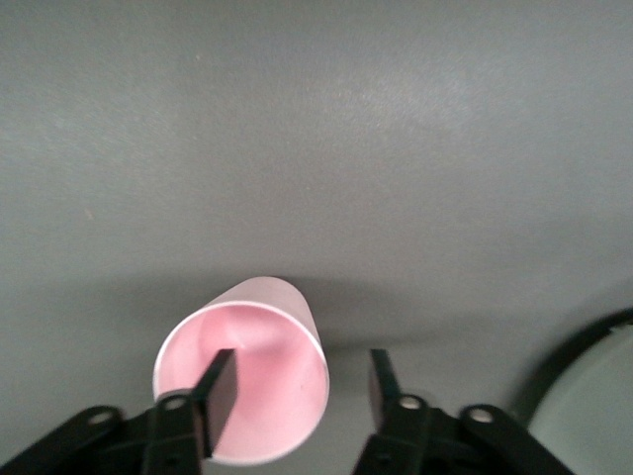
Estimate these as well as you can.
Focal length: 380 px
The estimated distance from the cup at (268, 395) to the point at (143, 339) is 9.9 cm.
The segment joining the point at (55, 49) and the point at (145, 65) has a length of 5.2 cm.
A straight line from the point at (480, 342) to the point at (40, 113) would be 30.8 cm long.
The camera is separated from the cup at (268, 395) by 20.0 cm.
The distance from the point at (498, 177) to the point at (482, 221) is 2.9 cm.
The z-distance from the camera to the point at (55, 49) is 22.2 cm.
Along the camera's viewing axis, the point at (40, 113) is 22.6 cm out.
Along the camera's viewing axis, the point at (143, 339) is 24.5 cm out.
